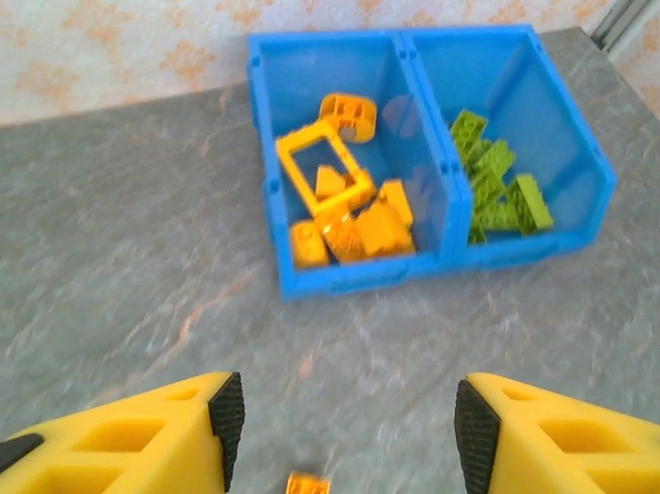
The gripper tips — how far from the bin seen at (360, 275)?
Answer: Approximately 27.7cm.
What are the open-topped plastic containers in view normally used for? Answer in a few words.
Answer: Storing and sorting small items
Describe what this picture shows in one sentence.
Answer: Two yellow gripper fingers with black pads reach over a grey marbled surface, where a small orange piece lies in front of two joined blue bins, one holding orange-yellow toy pieces and the other green ones.
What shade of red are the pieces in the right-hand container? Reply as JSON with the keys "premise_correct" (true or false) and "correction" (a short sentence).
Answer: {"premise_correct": false, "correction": "The pieces in the right-hand container are green, not red."}
